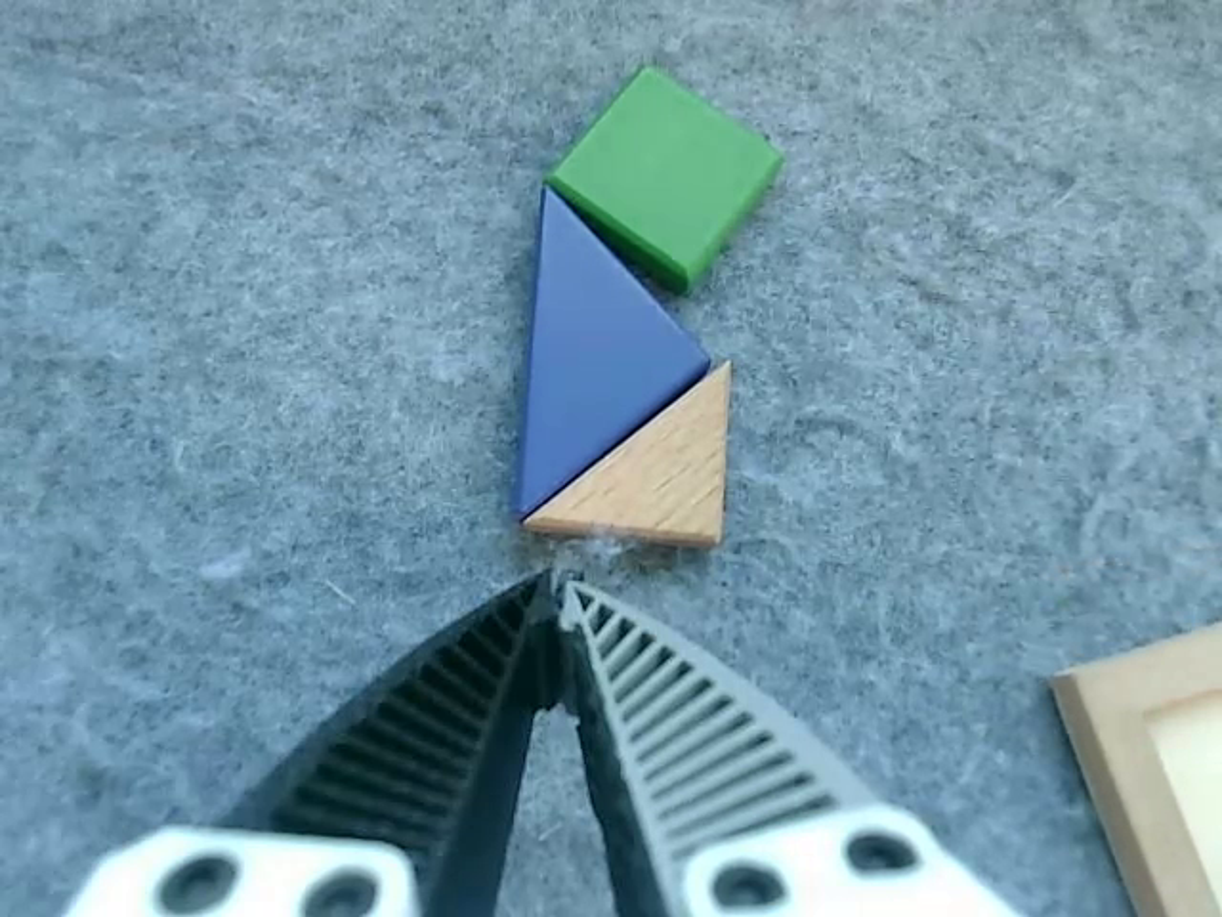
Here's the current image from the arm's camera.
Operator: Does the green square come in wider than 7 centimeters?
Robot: Nope
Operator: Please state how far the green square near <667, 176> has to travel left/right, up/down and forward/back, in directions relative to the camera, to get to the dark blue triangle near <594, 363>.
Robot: Left by 1.3 centimeters, down by 3.5 centimeters and back by 1.0 centimeters
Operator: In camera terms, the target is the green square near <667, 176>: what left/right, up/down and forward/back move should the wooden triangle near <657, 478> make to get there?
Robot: Right by 0.3 centimeters, up by 5.5 centimeters and forward by 1.4 centimeters
